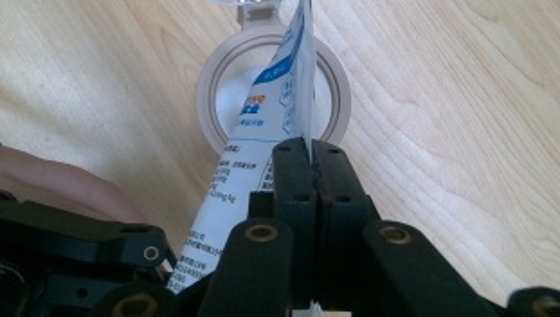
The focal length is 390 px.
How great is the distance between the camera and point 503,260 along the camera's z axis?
30.6 cm

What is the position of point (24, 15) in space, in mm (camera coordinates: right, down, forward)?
(-184, -103, 276)

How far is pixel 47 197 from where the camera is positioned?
0.548 feet

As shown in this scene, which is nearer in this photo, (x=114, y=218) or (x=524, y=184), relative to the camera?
(x=114, y=218)

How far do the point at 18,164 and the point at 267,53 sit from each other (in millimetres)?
127

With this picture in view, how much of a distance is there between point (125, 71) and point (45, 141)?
2.95 inches

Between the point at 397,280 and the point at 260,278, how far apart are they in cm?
2.2

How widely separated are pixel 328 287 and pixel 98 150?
0.788 ft

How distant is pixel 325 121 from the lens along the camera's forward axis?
0.203m

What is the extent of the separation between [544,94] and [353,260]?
31.2 cm

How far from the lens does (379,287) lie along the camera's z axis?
0.067 meters

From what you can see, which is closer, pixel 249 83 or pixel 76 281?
pixel 76 281

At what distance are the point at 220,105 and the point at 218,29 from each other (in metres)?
0.116

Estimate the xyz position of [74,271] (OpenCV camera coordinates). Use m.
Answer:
(-0.068, 0.037, 0.128)

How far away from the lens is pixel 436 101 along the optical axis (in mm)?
305

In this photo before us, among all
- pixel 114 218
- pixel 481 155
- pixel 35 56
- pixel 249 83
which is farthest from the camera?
pixel 481 155

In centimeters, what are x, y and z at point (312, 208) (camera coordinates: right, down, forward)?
(0.7, 1.0, 8.2)

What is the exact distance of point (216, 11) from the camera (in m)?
0.290

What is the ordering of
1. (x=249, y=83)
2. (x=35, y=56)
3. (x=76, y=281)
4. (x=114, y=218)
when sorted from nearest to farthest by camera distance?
(x=76, y=281) < (x=114, y=218) < (x=249, y=83) < (x=35, y=56)

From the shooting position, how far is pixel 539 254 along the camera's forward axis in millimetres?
309

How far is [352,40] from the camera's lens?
0.299 m

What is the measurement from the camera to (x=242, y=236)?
72mm

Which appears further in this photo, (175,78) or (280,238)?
(175,78)
